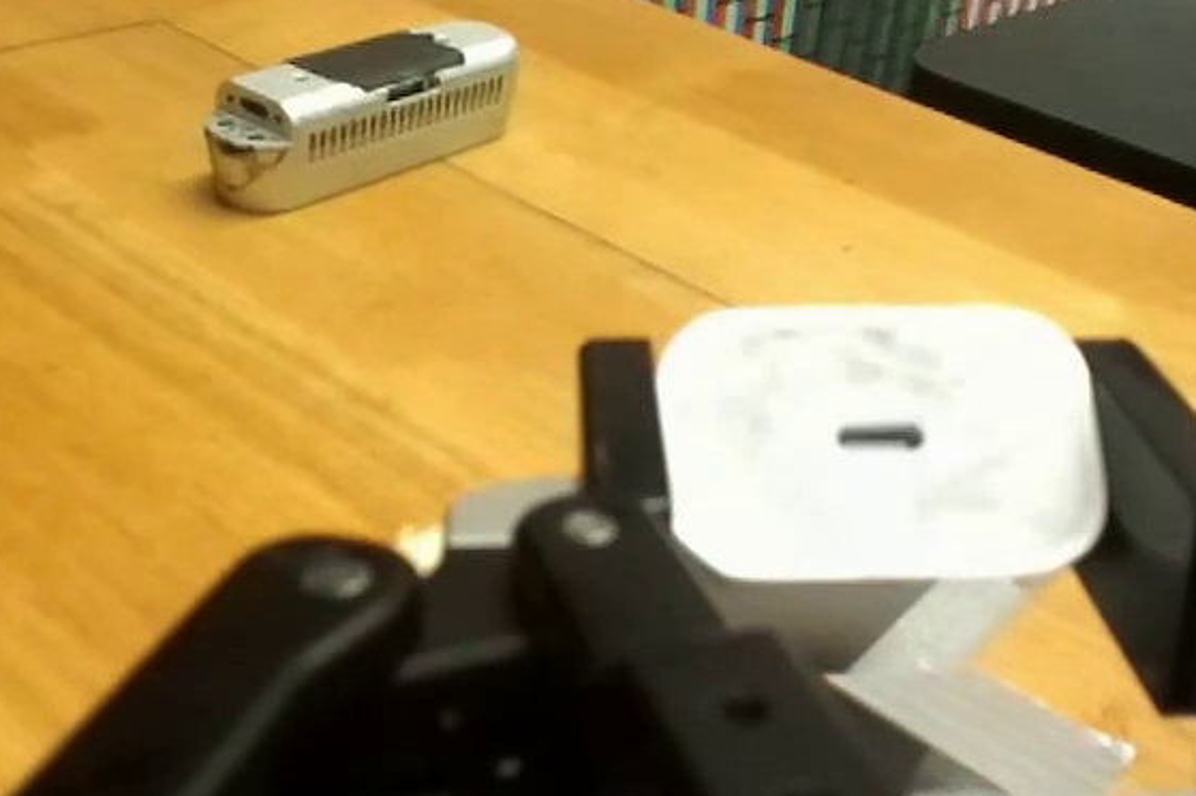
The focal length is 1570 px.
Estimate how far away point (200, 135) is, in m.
0.371
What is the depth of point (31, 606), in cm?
22.2
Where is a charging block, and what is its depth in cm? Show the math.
Location: (874, 429)
Endpoints: (664, 444), (1098, 444)
Apparent span = 1098 - 664 = 434 px
Real span: about 4.2 cm
Distance = focal length * real span / apparent span = 1570 * 4.2 / 434 = 15.2 cm
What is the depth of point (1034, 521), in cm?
14.5
